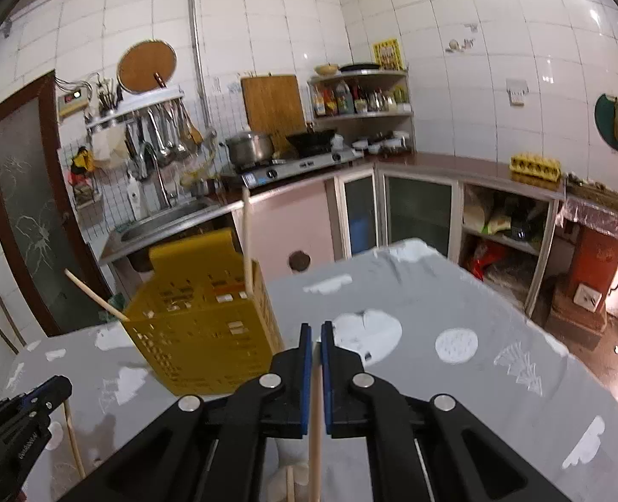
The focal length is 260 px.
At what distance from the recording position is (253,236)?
4.040 ft

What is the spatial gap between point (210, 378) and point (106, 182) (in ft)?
4.802

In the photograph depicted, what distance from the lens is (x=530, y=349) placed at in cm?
22.1

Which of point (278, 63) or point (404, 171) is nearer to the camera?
point (404, 171)

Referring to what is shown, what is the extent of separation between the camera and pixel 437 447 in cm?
5.0

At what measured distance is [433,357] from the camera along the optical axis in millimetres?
264

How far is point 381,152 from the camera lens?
175.1 cm

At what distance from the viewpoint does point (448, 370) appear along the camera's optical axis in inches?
9.53

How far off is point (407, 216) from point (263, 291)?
138.9 cm

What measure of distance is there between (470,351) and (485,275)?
4.257 feet

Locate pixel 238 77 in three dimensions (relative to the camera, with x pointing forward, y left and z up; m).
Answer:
(1.402, 0.463, 1.133)

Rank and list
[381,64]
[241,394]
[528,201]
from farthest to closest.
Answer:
[381,64] > [528,201] > [241,394]

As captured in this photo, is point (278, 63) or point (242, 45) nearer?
point (242, 45)

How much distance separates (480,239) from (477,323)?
4.246 feet

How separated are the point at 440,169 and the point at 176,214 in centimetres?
131.5

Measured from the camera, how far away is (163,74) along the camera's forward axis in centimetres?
110.5

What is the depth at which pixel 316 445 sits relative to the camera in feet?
0.320

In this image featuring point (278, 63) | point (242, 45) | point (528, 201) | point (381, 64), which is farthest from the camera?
point (381, 64)

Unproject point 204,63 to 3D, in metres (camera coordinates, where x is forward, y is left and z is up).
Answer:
(1.236, 0.655, 1.172)

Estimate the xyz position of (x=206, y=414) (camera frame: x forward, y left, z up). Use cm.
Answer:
(6.4, 3.2, -4.9)

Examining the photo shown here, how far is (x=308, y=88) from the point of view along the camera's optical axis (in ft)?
5.624

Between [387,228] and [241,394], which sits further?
[387,228]

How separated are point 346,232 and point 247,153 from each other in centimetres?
71.3
